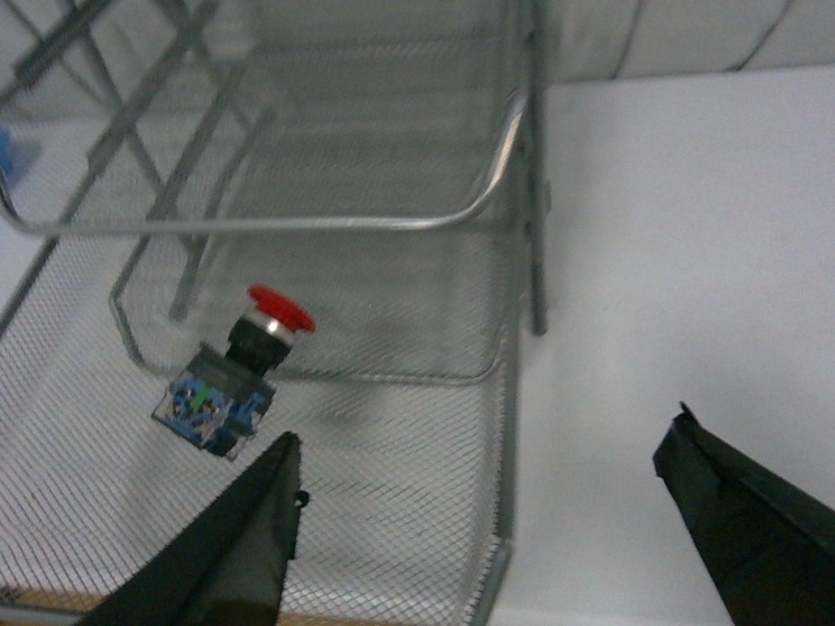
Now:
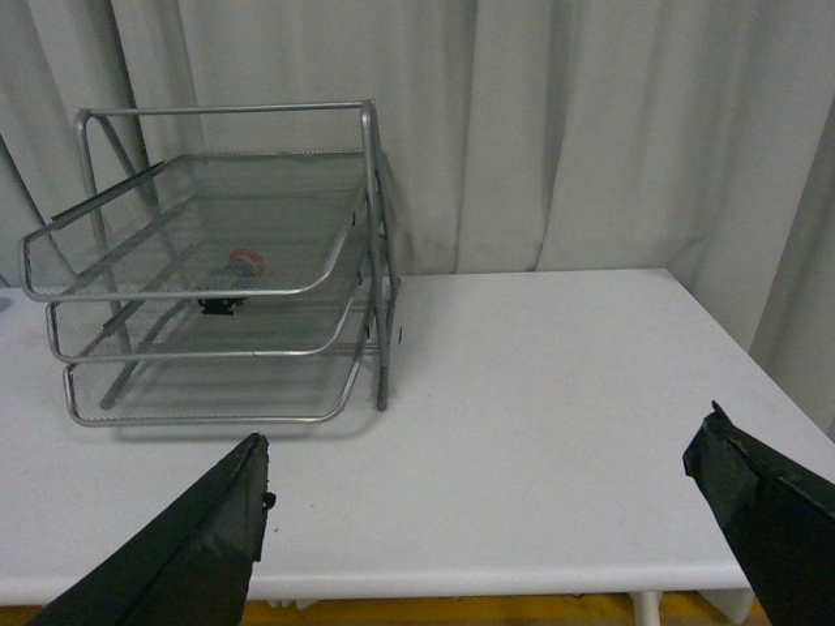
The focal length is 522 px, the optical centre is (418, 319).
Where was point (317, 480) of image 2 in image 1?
[464, 447]
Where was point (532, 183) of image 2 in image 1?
out of view
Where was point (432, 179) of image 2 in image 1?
out of view
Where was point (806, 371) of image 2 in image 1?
out of view
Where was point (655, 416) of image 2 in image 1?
out of view
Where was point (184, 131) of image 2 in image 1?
out of view
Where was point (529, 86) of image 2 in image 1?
out of view
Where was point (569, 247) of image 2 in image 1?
[822, 25]
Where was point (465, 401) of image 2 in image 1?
[658, 315]
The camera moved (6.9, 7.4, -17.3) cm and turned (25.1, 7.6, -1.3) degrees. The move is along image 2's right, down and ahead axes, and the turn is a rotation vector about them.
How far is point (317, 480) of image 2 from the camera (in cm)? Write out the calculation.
Same point in image 1: (464, 447)
Lens distortion: small
Corrected for the turn = (464, 447) rotated by (-25.1, -7.6, 1.3) degrees = (389, 740)
Shift in y = 740 - 480 = 260 px
Pixels from centre = 740 - 319 = 421 px
Depth = (focal length · move down - pixels from centre · move ahead) / shift = (522 · 7.4 - 421 · (-17.3)) / 260 = (3862.8 - (-7283.3)) / 260 = 11146.1 / 260 = 42.9 cm
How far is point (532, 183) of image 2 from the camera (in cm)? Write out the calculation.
Same point in image 1: out of view, so can't triangulate
Depth ≈ 65.6 cm
